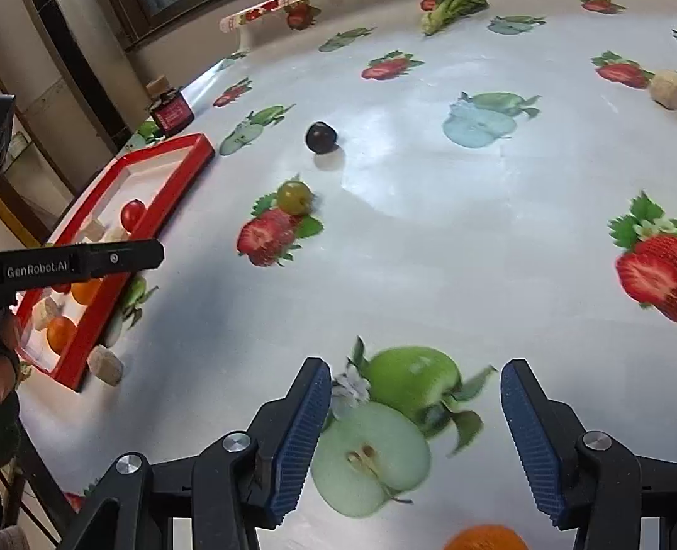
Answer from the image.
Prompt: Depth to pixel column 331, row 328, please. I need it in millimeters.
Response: About 219 millimeters.

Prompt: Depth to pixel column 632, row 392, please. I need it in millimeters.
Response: About 133 millimeters.

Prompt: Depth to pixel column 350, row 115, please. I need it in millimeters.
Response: About 363 millimeters.

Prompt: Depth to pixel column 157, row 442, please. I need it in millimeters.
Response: About 217 millimeters.

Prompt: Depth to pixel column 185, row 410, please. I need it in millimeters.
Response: About 223 millimeters.

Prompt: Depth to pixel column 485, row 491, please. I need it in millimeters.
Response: About 139 millimeters.

